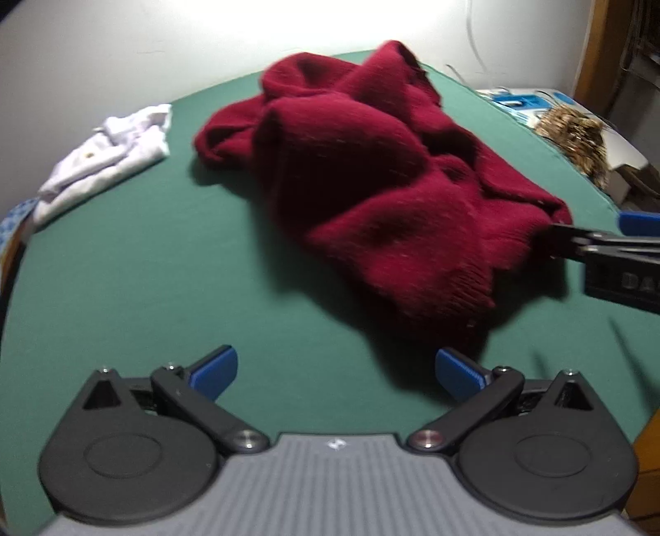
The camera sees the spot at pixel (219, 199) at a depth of 30.5 centimeters.
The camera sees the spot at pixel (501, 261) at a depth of 18.6 centimeters.
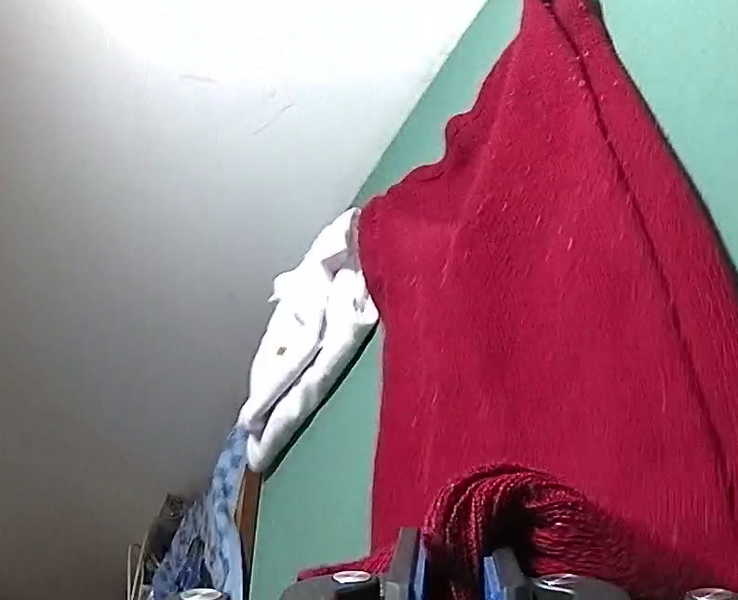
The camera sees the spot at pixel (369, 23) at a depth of 62.5 centimeters.
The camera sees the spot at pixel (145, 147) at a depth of 70.8 centimeters.
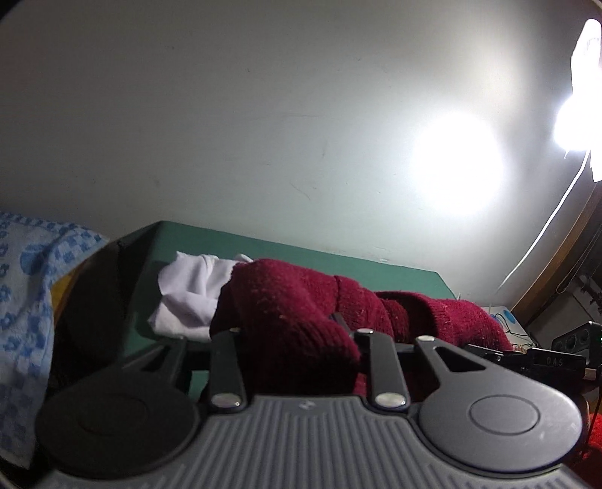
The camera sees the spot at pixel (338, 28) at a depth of 37.7 centimeters.
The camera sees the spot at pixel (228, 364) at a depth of 7.7 centimeters.
